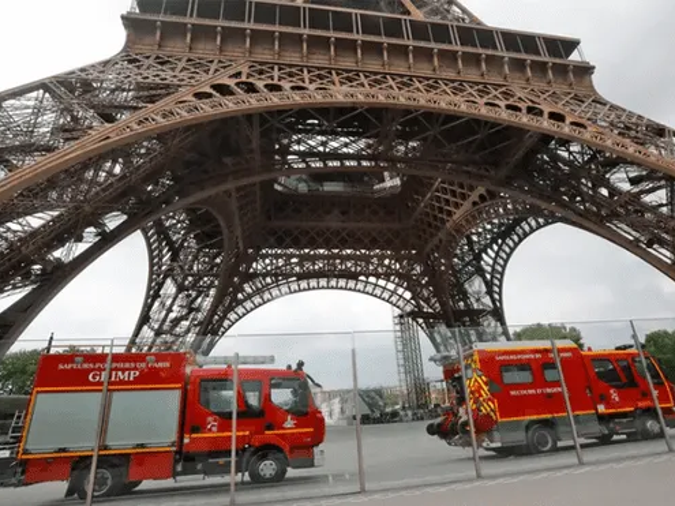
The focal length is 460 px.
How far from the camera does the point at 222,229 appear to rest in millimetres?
23044

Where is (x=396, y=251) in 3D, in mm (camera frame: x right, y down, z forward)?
(4174, -91, 32013)

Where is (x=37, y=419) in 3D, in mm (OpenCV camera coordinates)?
(-4599, 2569, 7496)

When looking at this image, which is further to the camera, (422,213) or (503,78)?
(422,213)

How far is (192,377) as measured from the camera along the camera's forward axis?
27.3 feet

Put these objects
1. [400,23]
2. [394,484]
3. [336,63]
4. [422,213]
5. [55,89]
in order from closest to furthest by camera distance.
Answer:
1. [394,484]
2. [55,89]
3. [336,63]
4. [400,23]
5. [422,213]

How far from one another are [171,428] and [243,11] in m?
16.3

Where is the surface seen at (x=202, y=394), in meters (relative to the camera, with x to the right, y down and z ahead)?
(-2.34, 2.48, 8.25)

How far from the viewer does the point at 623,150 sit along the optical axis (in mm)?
13734

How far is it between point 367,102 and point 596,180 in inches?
380

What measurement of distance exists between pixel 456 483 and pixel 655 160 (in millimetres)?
12581

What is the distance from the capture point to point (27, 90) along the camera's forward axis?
1255 cm

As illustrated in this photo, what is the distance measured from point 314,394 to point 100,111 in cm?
980

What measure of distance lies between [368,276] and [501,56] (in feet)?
65.9

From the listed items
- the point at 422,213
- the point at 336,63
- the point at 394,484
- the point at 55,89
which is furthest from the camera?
the point at 422,213

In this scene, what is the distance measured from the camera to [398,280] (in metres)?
36.2

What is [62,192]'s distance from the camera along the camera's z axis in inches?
504

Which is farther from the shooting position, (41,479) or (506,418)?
(506,418)

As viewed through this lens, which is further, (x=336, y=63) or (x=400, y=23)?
(x=400, y=23)

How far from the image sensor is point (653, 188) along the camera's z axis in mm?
15768

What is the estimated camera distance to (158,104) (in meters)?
12.3

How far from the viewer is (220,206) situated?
20.6m

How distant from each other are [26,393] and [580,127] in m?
16.6
